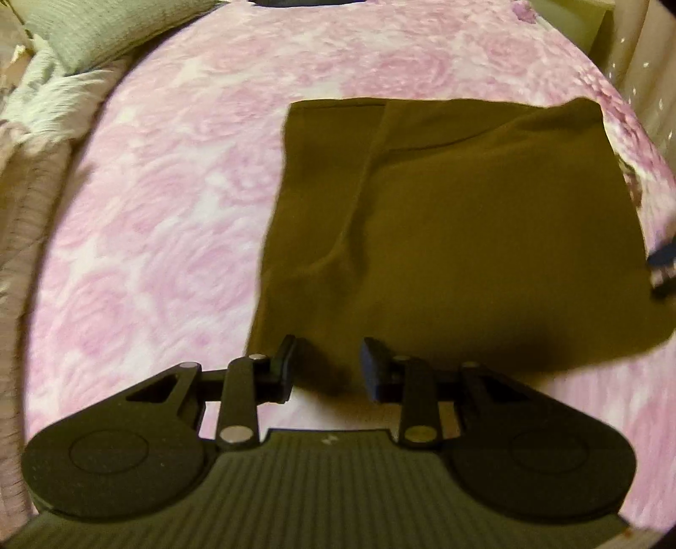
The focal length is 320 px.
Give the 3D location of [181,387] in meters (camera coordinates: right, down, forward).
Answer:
(-0.041, 0.032, 0.076)

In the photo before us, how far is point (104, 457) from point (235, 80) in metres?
0.446

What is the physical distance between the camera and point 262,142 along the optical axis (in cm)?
28.6

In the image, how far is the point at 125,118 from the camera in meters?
0.396

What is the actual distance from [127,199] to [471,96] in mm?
385

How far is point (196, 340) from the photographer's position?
0.693 feet

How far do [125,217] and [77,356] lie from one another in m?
0.155

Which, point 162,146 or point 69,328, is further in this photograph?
point 162,146

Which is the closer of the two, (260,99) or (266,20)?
(260,99)

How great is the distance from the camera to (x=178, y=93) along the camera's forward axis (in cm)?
38.3

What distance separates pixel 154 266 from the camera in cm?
24.7

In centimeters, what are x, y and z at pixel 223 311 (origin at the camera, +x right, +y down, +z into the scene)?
(-7.7, 2.9, 21.6)

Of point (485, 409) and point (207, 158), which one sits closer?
point (485, 409)

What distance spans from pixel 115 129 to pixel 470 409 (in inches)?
22.23

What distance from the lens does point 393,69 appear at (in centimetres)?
30.8

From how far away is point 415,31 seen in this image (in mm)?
338

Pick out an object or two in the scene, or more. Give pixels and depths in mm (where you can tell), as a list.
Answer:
- pink rose-patterned bedspread [168, 210]: 271 mm
- olive-brown garment [464, 220]
- rumpled pale blanket [50, 93]
- grey-green pillow [97, 30]

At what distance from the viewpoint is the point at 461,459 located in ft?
0.163
